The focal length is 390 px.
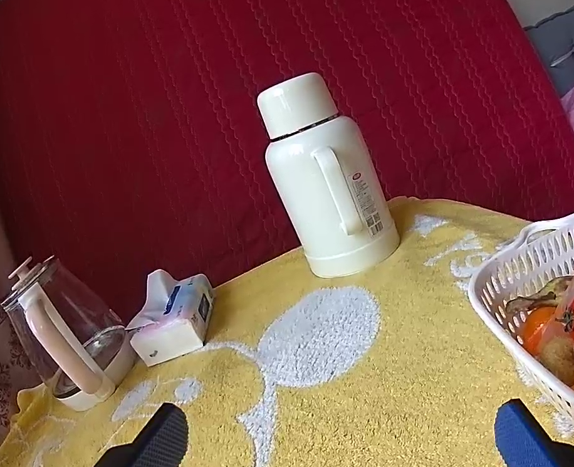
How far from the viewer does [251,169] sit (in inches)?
39.30

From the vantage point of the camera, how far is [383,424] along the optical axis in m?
0.230

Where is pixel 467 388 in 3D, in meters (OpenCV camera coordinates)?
(0.121, 0.103, 0.224)

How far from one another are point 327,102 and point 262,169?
22.33 inches

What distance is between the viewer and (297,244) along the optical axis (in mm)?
1007

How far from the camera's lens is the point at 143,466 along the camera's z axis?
76 millimetres

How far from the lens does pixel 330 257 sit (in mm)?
466

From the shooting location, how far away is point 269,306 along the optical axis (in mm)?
475

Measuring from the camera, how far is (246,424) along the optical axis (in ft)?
0.953

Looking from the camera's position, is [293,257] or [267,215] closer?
[293,257]

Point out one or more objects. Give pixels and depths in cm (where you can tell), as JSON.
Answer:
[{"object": "cream thermos", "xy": [326, 178], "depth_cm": 39.9}, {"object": "tissue pack", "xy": [176, 316], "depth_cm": 44.6}, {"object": "glass kettle", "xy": [60, 329]}]

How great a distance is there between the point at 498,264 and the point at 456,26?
105.4 cm

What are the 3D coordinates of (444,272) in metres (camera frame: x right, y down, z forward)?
(0.160, 0.037, 0.368)

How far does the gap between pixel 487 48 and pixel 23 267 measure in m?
1.245

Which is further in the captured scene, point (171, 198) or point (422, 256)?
point (171, 198)

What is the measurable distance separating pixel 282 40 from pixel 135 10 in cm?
47.1

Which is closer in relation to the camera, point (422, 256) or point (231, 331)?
point (422, 256)

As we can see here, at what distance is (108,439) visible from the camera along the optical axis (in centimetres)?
33.8
